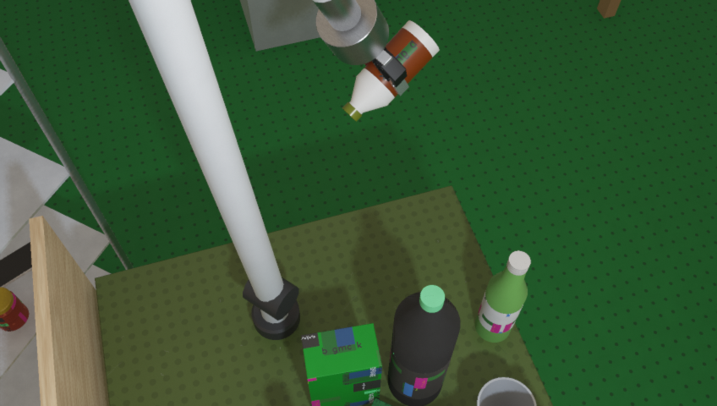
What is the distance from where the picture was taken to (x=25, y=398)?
179.6cm

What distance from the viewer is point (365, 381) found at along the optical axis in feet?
3.304

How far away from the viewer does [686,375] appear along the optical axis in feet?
6.040

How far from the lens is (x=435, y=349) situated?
90.0 centimetres

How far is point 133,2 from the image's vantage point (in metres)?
0.537

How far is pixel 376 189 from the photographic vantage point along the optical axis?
2157 millimetres

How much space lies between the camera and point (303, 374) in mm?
1125

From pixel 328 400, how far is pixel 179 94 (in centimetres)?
58.7

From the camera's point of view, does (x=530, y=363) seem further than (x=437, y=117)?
No

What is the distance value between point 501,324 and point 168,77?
2.256ft

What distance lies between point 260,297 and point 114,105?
5.001 ft

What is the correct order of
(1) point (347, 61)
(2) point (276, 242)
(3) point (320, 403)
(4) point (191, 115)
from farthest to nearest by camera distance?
1. (2) point (276, 242)
2. (3) point (320, 403)
3. (1) point (347, 61)
4. (4) point (191, 115)

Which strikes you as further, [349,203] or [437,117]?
[437,117]

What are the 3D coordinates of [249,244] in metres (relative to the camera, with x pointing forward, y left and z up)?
(0.895, 0.139, -0.054)

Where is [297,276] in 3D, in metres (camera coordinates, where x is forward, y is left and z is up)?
(1.221, 0.107, -0.128)

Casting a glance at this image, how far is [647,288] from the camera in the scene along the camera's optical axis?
1.978m

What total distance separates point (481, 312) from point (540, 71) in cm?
152.2
